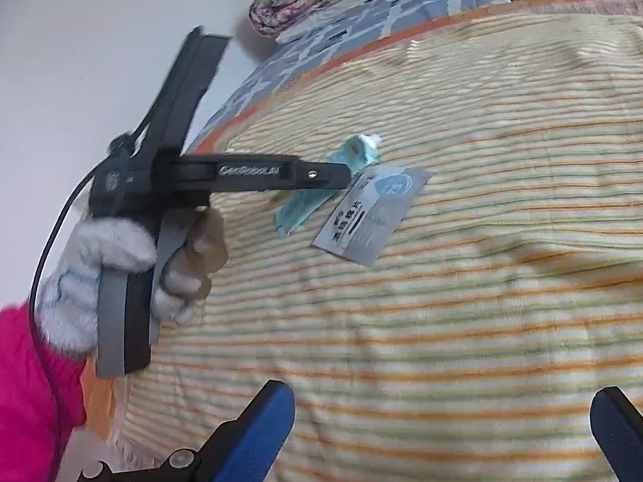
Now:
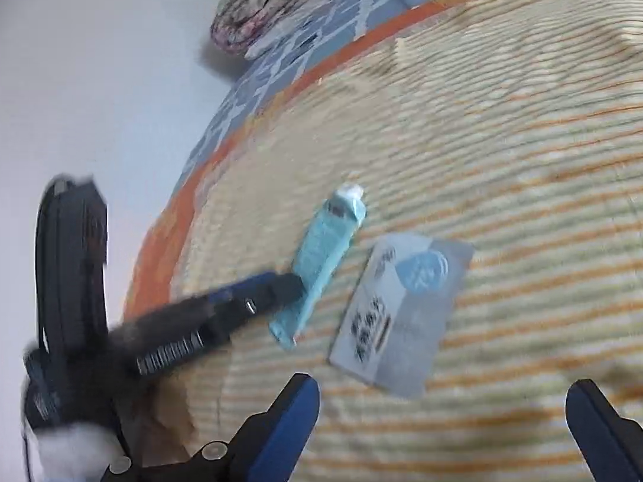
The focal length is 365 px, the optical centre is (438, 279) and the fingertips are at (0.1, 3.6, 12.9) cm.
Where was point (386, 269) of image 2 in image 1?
[368, 184]
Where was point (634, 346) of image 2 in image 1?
[530, 230]
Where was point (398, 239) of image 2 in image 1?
[381, 168]
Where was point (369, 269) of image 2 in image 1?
[356, 185]
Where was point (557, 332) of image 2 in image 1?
[478, 220]
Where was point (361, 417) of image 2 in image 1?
[326, 280]
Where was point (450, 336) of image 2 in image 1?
[403, 224]
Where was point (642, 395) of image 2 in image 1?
[531, 261]
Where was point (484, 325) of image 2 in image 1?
[428, 217]
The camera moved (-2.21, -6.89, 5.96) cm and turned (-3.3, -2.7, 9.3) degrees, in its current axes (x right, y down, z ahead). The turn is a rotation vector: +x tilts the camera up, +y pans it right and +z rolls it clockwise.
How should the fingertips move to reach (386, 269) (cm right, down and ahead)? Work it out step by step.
In image 1: (368, 184)
Lens distortion: small
Corrected for the turn = (368, 184) rotated by (3.3, 2.7, -9.3) degrees = (368, 174)
Parallax in y = 174 - 269 = -95 px
Pixels from centre = 174 - 279 = -105 px
Depth = (focal length * move down - pixels from centre * move ahead) / parallax = (365 * (-6.89) - (-105) * 5.96) / (-95) = (-2514.85 - (-625.8)) / (-95) = -1889.05 / (-95) = 19.9 cm
Right of the camera = (x - centre x) * depth / focal length = (386 - 438) * 19.9 / 365 = -2.8 cm
Down from the camera = (y - centre y) * depth / focal length = (269 - 279) * 19.9 / 365 = -0.5 cm
From the fingertips = (right, down, depth) - fingertips = (-2.8, -0.5, 19.9) - (0.1, 3.6, 12.9) = (-2.9, -4.1, 7.0) cm
Is that point where the fingertips would close? no
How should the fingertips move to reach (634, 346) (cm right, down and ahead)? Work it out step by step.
In image 1: (530, 230)
Lens distortion: too large to triangulate
Estimated depth ≈ 12.1 cm
Right of the camera ≈ 7.4 cm
Down from the camera ≈ 2.5 cm
From the fingertips = (right, down, depth) - fingertips = (7.4, 2.5, 12.1) - (0.1, 3.6, 12.9) = (7.3, -1.1, -0.8) cm
Is that point where the fingertips would close? no
